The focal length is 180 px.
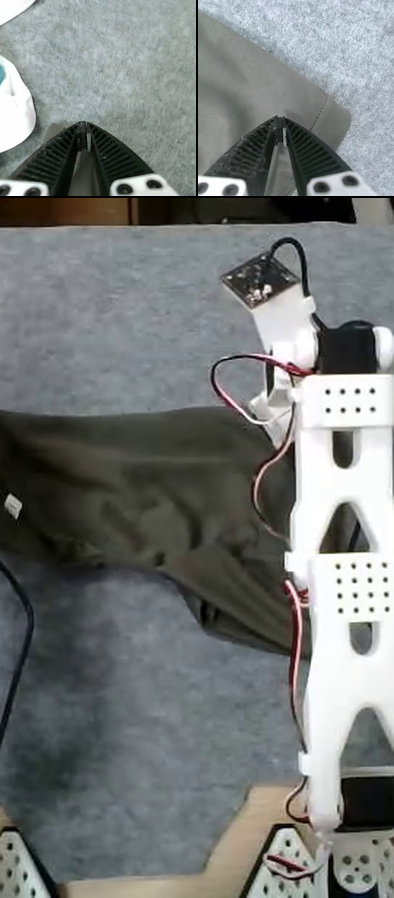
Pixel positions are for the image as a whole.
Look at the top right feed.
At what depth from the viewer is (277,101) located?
0.482 ft

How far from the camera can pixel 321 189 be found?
0.241 feet

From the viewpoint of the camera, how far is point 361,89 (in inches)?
6.49

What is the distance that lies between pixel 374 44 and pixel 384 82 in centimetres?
3.5

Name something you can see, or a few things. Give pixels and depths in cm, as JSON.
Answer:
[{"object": "olive shirt", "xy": [226, 81], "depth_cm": 14.2}]

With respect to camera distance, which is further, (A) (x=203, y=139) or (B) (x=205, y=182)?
(A) (x=203, y=139)

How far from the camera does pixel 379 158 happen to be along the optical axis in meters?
0.18

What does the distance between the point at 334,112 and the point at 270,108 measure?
0.05 meters

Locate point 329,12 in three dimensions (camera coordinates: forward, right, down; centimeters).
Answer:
(15.0, 2.7, -6.9)

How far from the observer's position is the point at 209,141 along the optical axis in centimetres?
14.9

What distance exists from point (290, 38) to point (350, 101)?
0.249 ft

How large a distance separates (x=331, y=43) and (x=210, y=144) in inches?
5.07

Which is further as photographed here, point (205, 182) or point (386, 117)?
point (386, 117)

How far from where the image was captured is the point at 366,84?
0.16 meters

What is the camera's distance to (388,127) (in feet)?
0.57

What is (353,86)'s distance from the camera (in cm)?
16.4

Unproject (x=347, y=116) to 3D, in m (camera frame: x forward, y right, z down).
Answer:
(0.154, 0.042, 0.016)
